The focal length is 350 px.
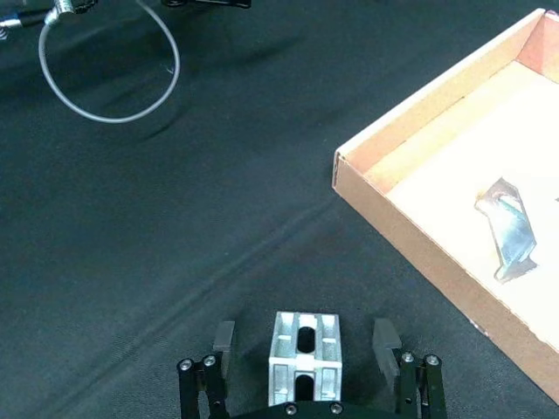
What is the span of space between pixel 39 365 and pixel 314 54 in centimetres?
29.7

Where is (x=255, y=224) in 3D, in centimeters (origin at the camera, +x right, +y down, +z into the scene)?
(-1.5, 0.9, 22.4)

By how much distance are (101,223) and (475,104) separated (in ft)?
0.93

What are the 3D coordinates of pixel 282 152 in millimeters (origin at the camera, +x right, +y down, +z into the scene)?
(3, -42, 250)

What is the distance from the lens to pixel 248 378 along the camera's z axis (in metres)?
0.18

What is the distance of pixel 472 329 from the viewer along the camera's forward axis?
0.19 meters

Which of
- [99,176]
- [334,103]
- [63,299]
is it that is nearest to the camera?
[63,299]

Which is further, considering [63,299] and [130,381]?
[63,299]

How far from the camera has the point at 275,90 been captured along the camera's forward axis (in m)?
0.28

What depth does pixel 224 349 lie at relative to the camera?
0.14 m

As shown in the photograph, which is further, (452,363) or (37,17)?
(37,17)

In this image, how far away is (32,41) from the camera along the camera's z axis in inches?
12.84

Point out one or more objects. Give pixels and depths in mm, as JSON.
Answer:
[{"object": "angle iron", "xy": [305, 353], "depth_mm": 160}, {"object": "box", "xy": [410, 230], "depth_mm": 184}]

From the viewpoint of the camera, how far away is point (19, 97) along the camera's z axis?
0.956 ft

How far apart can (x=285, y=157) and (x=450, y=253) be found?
0.13m

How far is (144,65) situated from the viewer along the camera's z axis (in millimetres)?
301

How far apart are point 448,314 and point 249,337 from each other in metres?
0.11

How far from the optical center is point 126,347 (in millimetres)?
193
